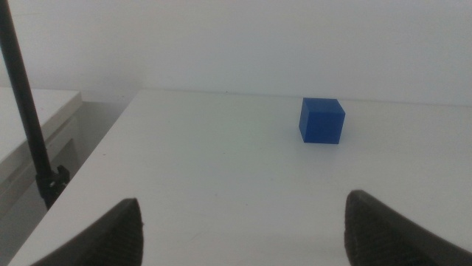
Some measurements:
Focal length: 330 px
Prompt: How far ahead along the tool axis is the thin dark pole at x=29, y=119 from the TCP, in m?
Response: Approximately 0.317 m

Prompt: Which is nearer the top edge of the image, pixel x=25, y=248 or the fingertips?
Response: The fingertips

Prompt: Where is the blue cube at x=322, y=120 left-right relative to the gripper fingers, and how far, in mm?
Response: 118 mm right

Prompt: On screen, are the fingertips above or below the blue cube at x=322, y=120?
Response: Below

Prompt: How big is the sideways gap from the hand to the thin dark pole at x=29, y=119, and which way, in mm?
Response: 272 mm left

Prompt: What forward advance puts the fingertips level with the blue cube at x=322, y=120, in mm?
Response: Approximately 339 mm

